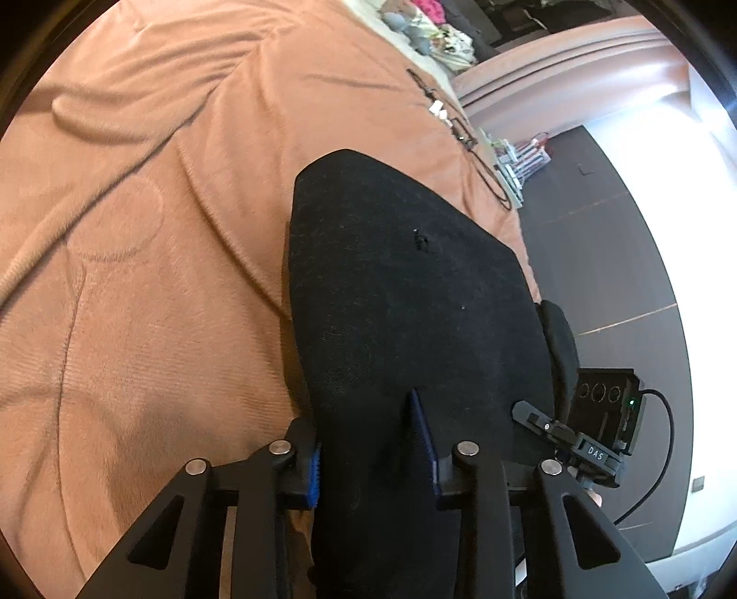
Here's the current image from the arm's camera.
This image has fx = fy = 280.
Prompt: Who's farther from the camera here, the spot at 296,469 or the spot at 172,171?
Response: The farther one is the spot at 172,171.

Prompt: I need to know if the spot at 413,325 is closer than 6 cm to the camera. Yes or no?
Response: no

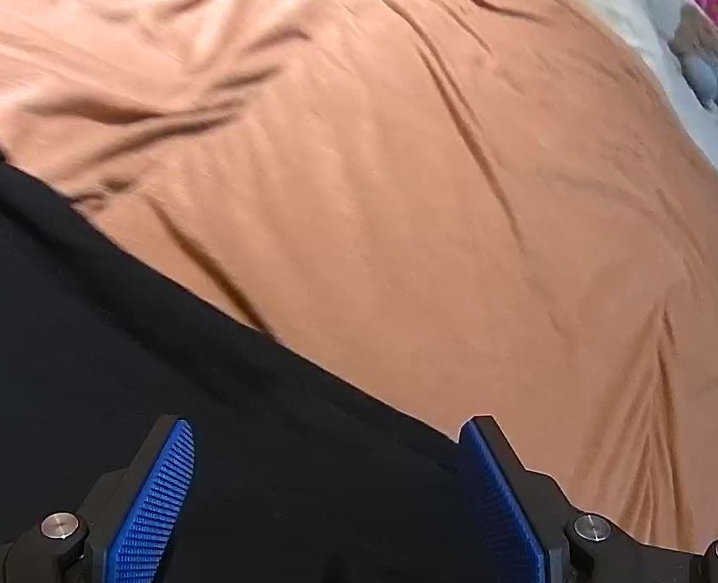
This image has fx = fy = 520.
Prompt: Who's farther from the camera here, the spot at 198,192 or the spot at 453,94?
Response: The farther one is the spot at 453,94.

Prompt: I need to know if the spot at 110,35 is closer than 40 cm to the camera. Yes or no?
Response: yes

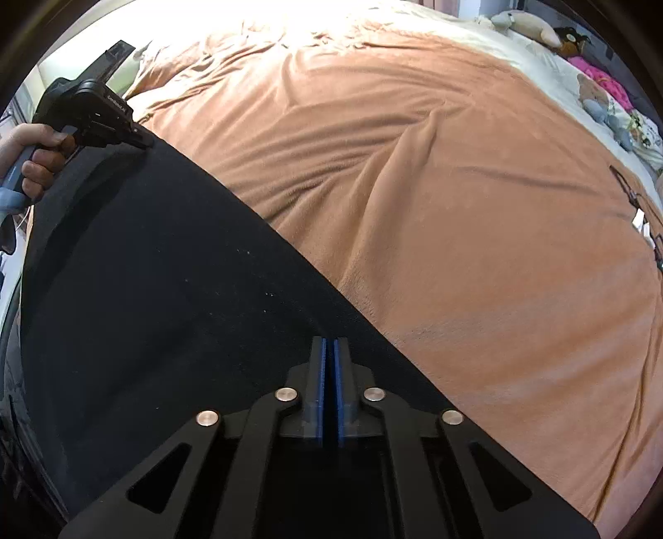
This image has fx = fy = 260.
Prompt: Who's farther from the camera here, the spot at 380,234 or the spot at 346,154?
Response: The farther one is the spot at 346,154.

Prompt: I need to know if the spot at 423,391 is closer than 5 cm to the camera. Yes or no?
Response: no

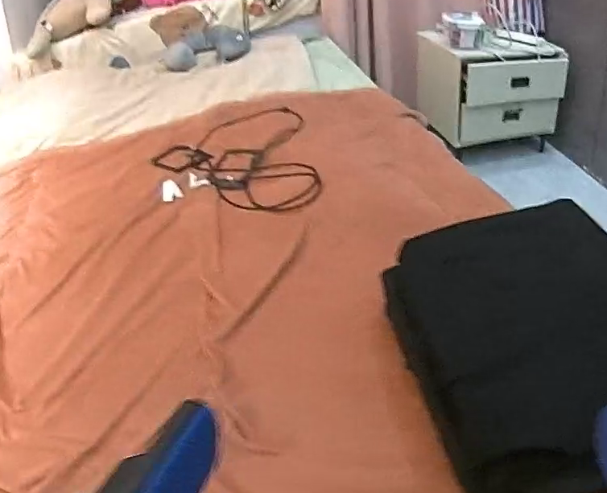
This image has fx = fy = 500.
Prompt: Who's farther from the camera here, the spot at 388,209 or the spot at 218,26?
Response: The farther one is the spot at 218,26.

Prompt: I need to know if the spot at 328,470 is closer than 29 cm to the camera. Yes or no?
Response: no

